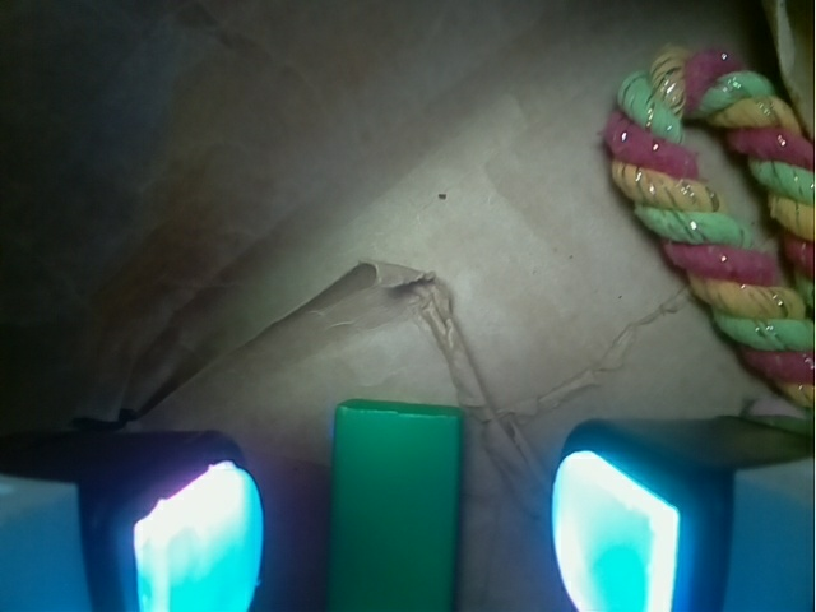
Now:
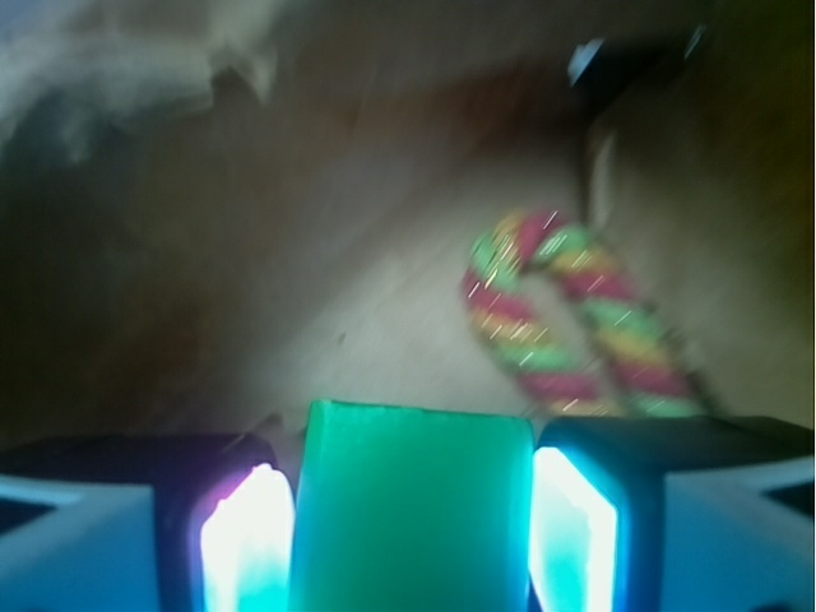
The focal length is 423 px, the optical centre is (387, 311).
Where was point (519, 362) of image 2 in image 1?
[671, 236]
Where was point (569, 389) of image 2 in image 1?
[735, 273]
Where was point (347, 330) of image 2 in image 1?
[450, 188]
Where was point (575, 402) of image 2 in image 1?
[743, 289]
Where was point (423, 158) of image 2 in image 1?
out of view
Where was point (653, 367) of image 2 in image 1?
out of view
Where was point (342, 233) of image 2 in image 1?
[453, 63]
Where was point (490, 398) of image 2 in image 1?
[624, 281]
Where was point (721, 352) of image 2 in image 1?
out of view
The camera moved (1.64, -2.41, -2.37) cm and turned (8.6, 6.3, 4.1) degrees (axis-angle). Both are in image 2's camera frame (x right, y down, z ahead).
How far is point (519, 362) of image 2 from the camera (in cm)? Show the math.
Same point in image 1: (671, 236)
Lens distortion: too large to triangulate
Depth ≈ 13.1 cm
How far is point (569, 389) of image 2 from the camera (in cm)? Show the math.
Same point in image 1: (735, 273)
Lens distortion: too large to triangulate
Depth ≈ 12.9 cm
